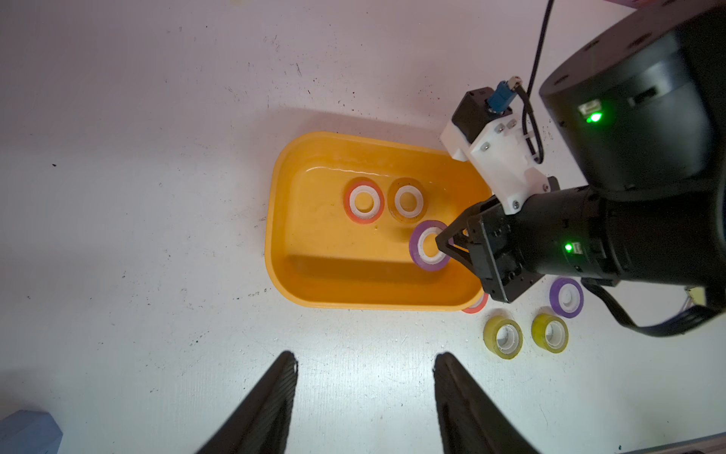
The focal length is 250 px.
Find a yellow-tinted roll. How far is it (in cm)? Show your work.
Location: (505, 347)
Edges: (483, 331), (521, 344)
Apparent span = sqrt((521 - 483)^2 + (344 - 331)^2) = 40 px
Physical span: about 5.3 cm
Distance from the camera = focal length * physical span / apparent span = 250 * 5.3 / 40 = 33.1 cm
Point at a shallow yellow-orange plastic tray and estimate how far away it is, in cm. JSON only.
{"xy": [336, 262], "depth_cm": 31.5}
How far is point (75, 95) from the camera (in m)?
0.272
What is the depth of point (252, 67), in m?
0.312
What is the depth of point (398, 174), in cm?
33.5
